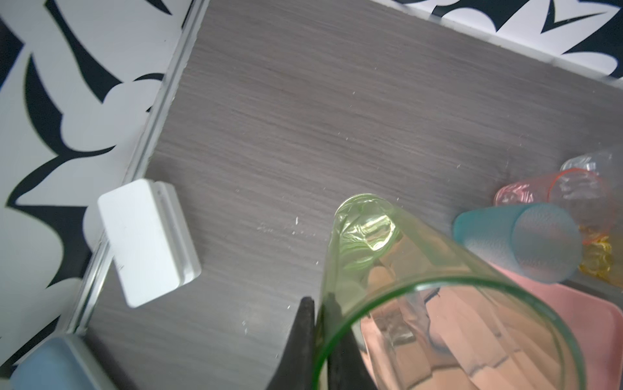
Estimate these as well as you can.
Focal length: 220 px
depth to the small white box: 11 in
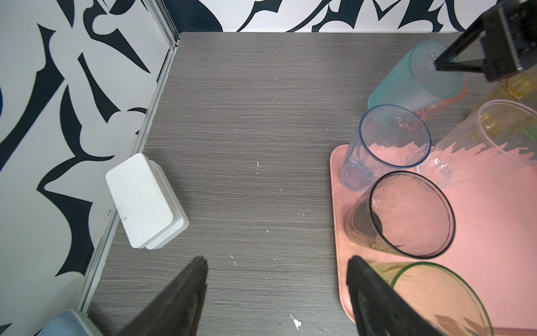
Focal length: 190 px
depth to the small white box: 12 in
